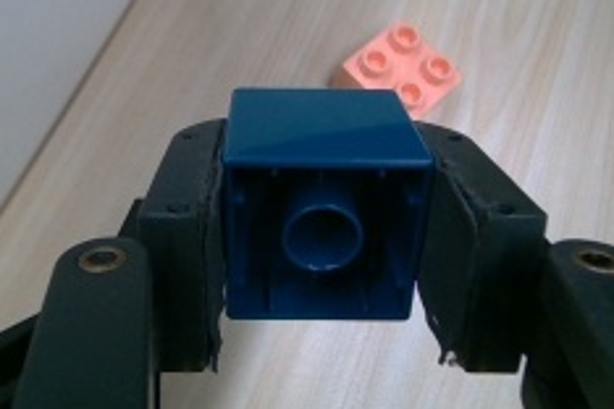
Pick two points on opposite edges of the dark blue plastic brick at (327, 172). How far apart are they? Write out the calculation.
Physical size ≈ 3.8 cm
Endpoints: (327, 90), (327, 318)
Size in pixels = 318 − 90 = 228 px
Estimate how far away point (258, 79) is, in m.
0.213
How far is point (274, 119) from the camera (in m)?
0.090
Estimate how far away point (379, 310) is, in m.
0.091
